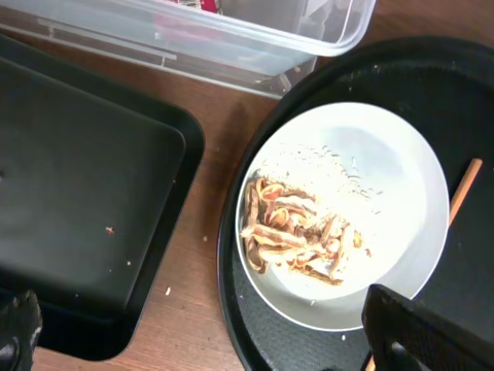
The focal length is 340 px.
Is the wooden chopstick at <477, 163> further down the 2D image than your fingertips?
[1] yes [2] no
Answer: 2
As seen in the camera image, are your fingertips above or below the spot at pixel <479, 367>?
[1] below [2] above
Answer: 2
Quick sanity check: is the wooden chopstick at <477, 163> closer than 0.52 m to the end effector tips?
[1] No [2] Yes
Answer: 2
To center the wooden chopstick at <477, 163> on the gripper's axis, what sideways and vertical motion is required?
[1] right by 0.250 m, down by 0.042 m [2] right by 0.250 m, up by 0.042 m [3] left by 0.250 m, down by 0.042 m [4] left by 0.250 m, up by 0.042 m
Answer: 1
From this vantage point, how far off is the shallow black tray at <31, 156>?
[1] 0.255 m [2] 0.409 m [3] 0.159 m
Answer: 1
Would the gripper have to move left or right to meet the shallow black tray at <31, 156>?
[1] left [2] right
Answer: 1
